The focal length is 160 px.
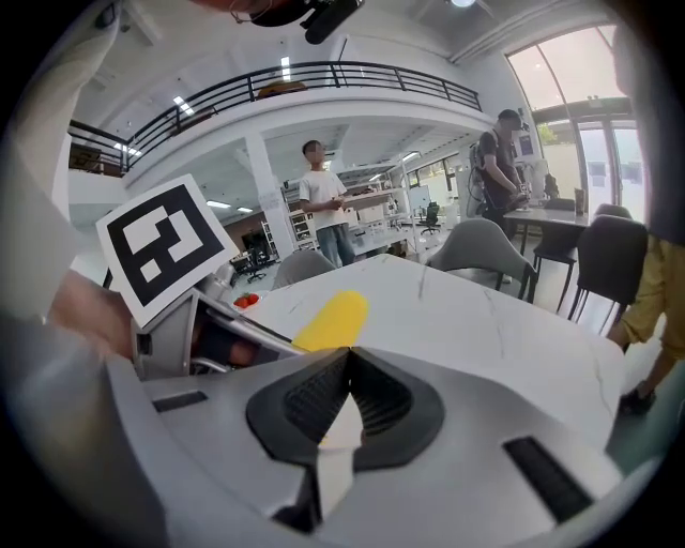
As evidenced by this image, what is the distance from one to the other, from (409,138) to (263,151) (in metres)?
3.56

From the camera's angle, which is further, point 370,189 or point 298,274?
point 370,189

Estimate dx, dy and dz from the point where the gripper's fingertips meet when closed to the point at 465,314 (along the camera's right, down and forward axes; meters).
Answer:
(0.200, 0.018, 0.117)

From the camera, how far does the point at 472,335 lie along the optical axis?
0.600 feet

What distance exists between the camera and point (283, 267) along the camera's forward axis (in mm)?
870

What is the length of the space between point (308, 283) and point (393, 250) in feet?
8.20

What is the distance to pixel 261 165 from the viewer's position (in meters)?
1.76

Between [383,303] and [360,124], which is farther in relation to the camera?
[360,124]

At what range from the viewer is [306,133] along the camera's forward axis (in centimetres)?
238.4

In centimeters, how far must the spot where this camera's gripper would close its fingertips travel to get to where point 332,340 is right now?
3.9

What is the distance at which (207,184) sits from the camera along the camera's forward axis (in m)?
2.78

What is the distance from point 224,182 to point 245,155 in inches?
55.07

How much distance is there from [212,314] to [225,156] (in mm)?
3631

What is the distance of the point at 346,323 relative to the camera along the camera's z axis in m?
0.16

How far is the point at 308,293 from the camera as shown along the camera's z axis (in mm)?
463

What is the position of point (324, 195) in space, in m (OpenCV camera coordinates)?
(-0.210, -0.741, 1.497)

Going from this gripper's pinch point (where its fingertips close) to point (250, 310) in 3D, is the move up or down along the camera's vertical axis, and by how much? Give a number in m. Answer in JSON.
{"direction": "down", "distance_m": 0.070}

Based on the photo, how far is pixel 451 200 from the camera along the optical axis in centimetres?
466.2

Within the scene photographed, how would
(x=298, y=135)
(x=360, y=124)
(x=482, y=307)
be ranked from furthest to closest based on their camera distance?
1. (x=298, y=135)
2. (x=360, y=124)
3. (x=482, y=307)

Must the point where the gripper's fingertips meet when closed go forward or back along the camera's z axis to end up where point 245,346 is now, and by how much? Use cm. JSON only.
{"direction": "back", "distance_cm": 2.0}

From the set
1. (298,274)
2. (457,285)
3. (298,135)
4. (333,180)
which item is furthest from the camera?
(298,135)

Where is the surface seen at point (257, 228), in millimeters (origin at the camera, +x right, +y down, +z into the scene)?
(-3337, -1586, 5536)

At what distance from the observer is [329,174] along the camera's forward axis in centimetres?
151.0

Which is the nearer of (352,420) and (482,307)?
(352,420)

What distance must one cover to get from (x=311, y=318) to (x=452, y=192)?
6.18 meters

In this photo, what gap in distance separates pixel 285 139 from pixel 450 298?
3506 millimetres

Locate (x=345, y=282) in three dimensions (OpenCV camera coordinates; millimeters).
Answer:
(-3, 34, 478)
